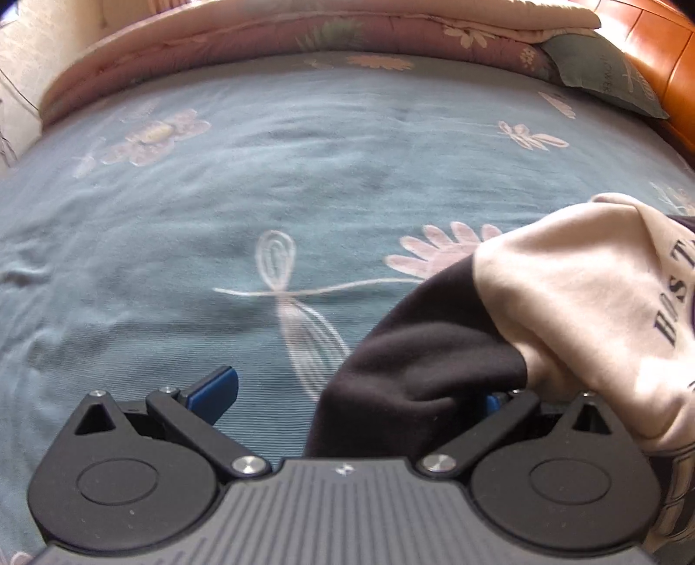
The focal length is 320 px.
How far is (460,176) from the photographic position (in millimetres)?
294

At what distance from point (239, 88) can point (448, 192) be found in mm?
434

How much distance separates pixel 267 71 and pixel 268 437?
656mm

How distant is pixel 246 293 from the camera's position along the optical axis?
0.205m

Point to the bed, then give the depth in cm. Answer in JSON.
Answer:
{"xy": [304, 174], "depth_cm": 28.7}

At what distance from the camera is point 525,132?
1.220 feet

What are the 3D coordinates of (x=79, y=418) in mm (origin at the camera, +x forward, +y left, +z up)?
(64, 75, -36)

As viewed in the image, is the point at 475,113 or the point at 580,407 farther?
the point at 475,113

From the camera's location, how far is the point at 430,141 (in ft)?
1.102

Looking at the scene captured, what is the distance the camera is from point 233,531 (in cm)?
4.3

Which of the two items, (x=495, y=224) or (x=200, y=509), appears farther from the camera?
(x=495, y=224)

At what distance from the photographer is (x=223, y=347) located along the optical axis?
0.184m

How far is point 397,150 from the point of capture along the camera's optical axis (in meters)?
0.320

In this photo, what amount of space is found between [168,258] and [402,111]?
0.349 m

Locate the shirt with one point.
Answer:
[578,295]

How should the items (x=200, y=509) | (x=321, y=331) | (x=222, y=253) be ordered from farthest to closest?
(x=222, y=253) > (x=321, y=331) > (x=200, y=509)

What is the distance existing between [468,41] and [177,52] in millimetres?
775

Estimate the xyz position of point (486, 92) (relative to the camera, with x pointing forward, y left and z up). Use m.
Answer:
(0.473, -0.264, 0.371)

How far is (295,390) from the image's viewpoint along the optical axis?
16.9 cm
